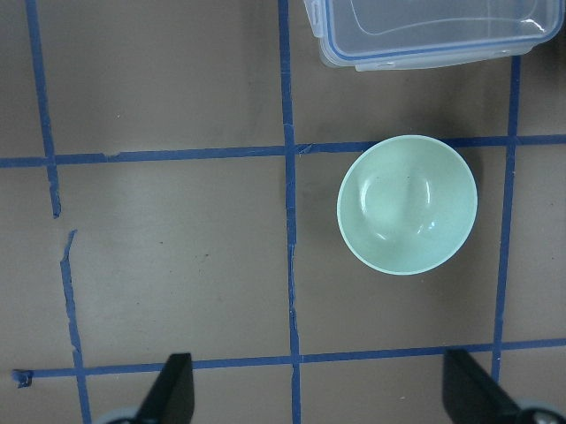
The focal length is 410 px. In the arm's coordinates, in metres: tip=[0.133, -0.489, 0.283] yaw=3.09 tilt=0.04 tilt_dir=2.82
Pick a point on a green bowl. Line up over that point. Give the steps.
Green bowl: pixel (408, 207)
Where the gripper would land: (285, 232)
Error right in the image: about 0.134 m
Error up in the image: about 0.025 m
Image right, in the arm's axes = (cos(yaw), sin(yaw)) = (cos(3.09), sin(3.09)) = (-0.999, 0.052)
Image up, in the arm's axes = (-sin(yaw), cos(yaw)) = (-0.052, -0.999)
Move = error right * image right + error up * image up = 0.134 * (-0.999, 0.052) + 0.025 * (-0.052, -0.999) = (-0.135, -0.018) m
Goal = tip + move = (0.133, -0.489) + (-0.135, -0.018) = (-0.002, -0.507) m
Length of the move = sqrt((-0.135)^2 + (-0.018)^2) = 0.136 m
Lined up before moving (within 0.02 m)? 0.136 >= 0.02, so no
